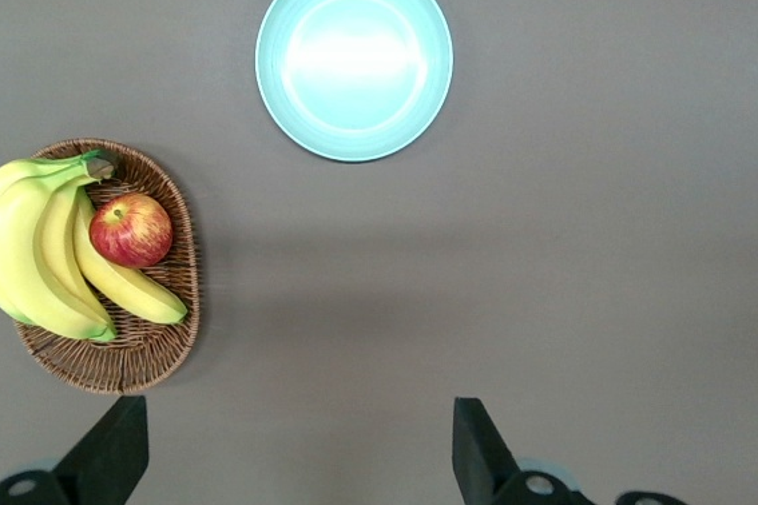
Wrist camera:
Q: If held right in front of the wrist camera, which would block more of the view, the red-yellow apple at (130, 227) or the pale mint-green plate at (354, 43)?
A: the pale mint-green plate
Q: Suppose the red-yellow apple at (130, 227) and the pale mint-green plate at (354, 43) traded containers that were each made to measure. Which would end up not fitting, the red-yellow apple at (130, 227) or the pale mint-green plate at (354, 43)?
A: the pale mint-green plate
